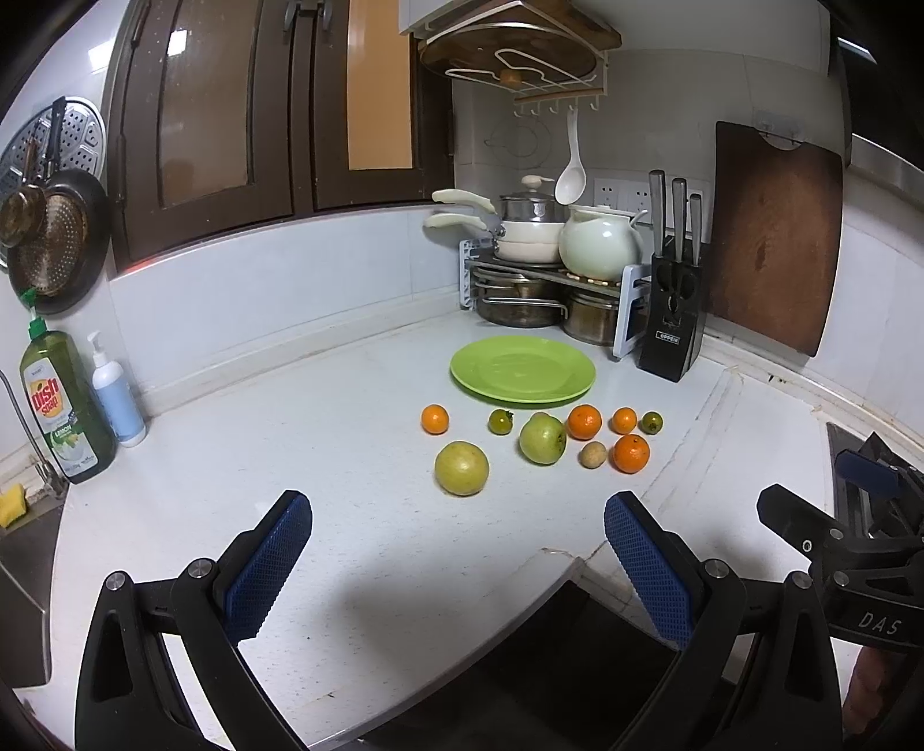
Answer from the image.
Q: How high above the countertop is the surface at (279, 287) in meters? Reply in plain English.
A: Relative to the countertop, the height of the surface at (279, 287) is 0.139 m.
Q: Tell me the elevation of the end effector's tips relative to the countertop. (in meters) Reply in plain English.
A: The fingertips are 0.156 m off the countertop.
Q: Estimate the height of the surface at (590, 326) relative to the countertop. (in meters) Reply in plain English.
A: Relative to the countertop, the height of the surface at (590, 326) is 0.034 m.
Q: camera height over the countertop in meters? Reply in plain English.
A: The lens's height over the countertop is 0.252 m.
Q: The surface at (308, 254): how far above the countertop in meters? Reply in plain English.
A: The surface at (308, 254) is 0.185 m above the countertop.
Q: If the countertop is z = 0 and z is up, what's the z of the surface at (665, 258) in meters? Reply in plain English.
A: The surface at (665, 258) is 0.196 m above the countertop.
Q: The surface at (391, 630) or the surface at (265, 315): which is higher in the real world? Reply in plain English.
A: The one that's higher is the surface at (265, 315).
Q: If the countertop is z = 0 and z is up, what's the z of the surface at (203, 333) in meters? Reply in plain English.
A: The surface at (203, 333) is 0.100 m above the countertop.
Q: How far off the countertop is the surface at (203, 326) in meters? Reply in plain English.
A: Measured up from the countertop, the surface at (203, 326) is at 0.112 m.
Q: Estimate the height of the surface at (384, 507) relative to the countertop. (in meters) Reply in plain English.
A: Relative to the countertop, the height of the surface at (384, 507) is 0.000 m.
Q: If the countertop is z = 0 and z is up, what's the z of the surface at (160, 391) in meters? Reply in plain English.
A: Relative to the countertop, the height of the surface at (160, 391) is 0.036 m.
